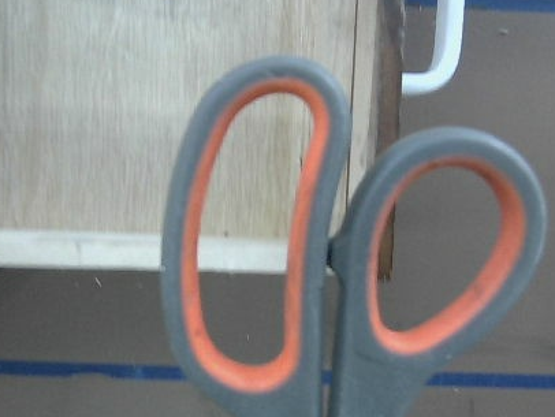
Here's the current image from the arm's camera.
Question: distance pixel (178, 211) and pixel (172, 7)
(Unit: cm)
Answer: 18.0cm

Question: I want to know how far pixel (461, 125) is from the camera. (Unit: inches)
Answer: 16.3in

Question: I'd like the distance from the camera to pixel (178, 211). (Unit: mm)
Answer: 137mm

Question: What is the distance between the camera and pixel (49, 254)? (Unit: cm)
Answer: 24.0cm

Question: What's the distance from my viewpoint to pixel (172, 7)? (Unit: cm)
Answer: 29.1cm

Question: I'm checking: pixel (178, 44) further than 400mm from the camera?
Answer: No

